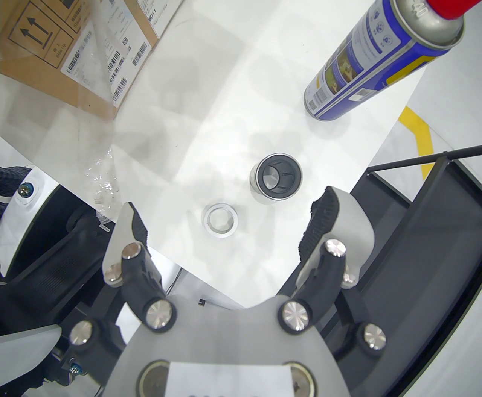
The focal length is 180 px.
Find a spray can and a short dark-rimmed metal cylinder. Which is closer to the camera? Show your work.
Spray can: pixel (399, 36), depth ≈ 10.4 cm
Short dark-rimmed metal cylinder: pixel (276, 177), depth ≈ 25.8 cm
Comparison: 10.4 < 25.8
Closer to the camera: spray can
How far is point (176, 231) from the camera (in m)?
0.271
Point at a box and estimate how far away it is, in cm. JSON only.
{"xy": [49, 41], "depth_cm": 11.7}
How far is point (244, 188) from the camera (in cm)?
26.4
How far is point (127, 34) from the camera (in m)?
0.201
